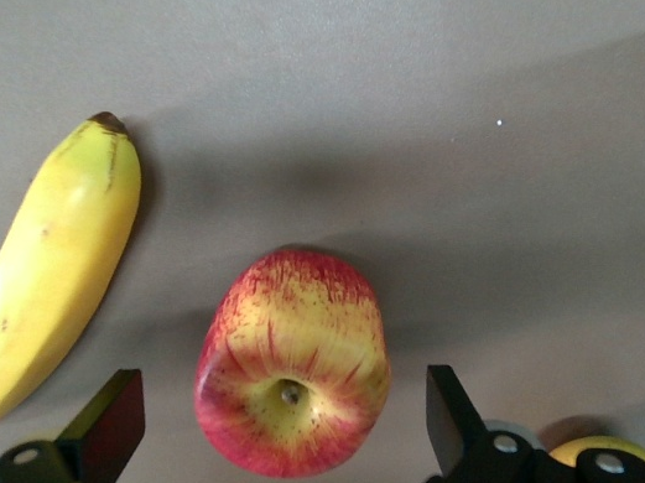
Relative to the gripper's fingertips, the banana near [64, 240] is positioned 0.078 m to the left, 0.046 m up and 0.005 m forward.
